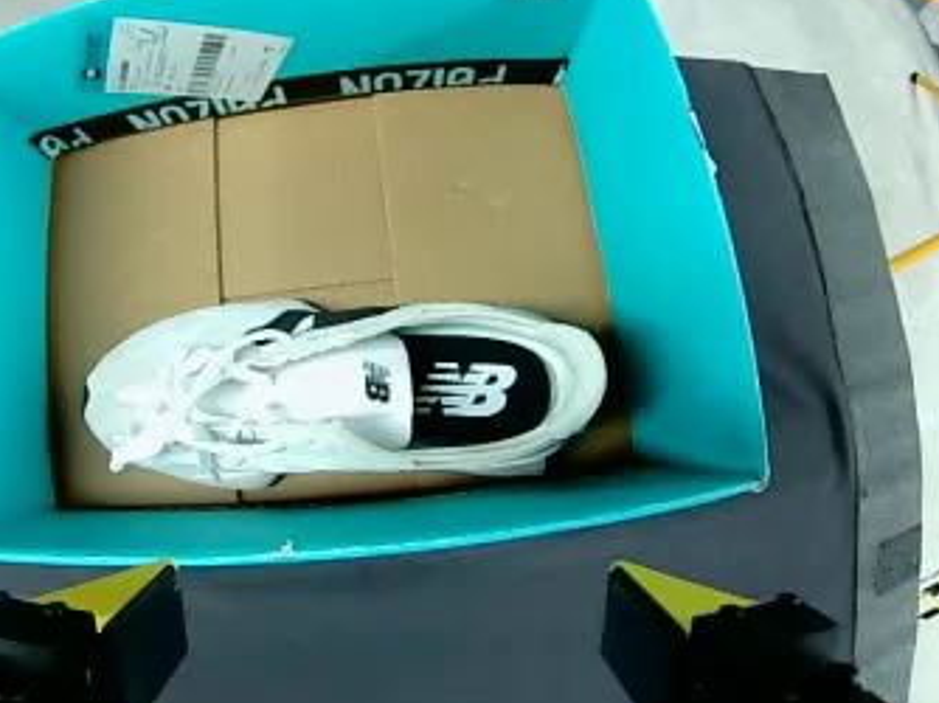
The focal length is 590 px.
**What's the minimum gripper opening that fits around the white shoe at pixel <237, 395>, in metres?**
That'd be about 0.076m.

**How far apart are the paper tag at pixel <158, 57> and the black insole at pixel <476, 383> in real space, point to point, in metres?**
0.272m

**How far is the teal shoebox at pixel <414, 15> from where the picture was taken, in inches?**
12.0in.

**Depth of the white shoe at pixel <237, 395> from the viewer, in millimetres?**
The white shoe at pixel <237, 395> sits about 288mm away.

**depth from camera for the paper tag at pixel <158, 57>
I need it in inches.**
It's 12.0in away.

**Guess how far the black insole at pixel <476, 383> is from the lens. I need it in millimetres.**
Close to 318mm.

